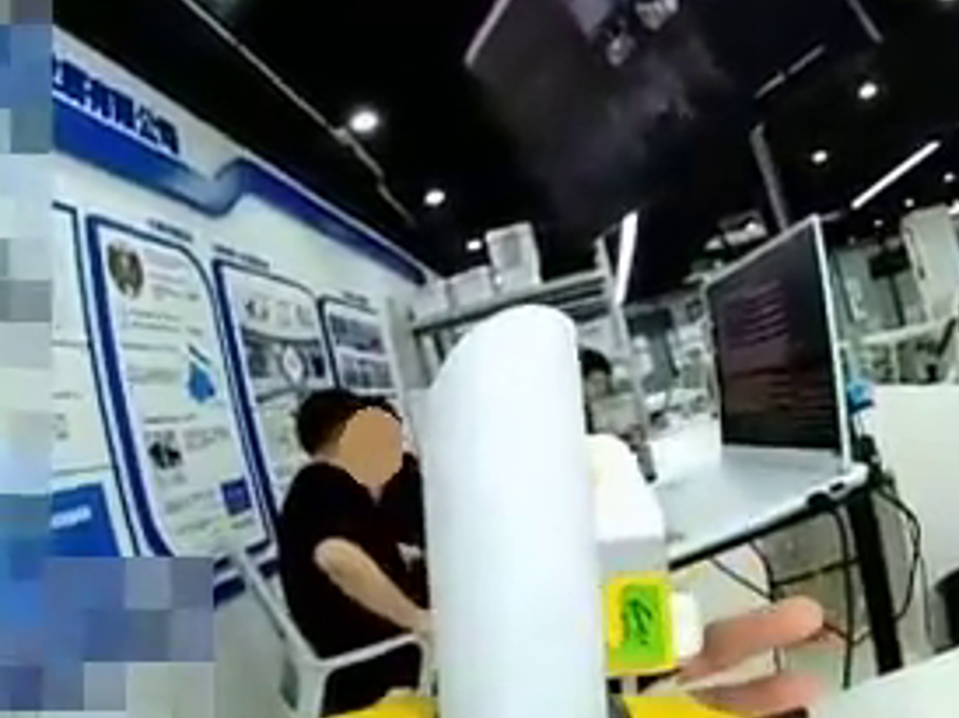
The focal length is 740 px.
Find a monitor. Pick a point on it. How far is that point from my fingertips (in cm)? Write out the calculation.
Where the fingertips would meet: at (588, 671), depth ≈ 12.8 cm
Monitor: at (771, 306), depth ≈ 77.8 cm
Ahead = object depth − fingertip depth = 77.8 − 12.8 = 65.0 cm
Right of the fingertips ≈ 25.7 cm
Down from the fingertips ≈ -12.6 cm
Distance = √(ahead² + right² + down²) = √(65.0² + 25.7² + (-12.6)²) = 71.0 cm
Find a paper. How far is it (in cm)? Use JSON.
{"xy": [505, 415], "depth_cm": 9.8}
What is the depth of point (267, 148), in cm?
347.1
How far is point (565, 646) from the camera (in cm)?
8.8
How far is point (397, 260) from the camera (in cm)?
507.6
